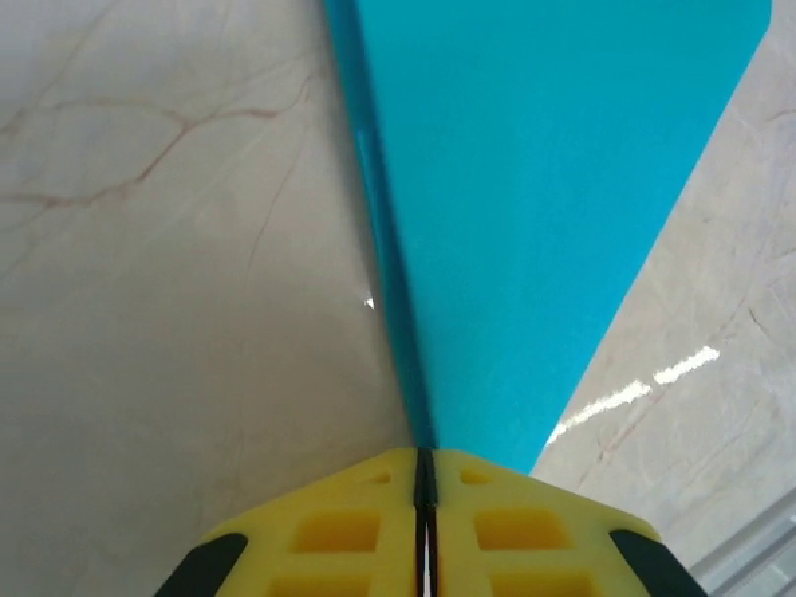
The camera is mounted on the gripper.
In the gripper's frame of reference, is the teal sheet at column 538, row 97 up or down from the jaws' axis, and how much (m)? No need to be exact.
up 0.06 m

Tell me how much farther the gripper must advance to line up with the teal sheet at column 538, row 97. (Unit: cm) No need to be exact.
approximately 3 cm

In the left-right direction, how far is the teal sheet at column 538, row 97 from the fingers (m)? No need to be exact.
right 0.02 m

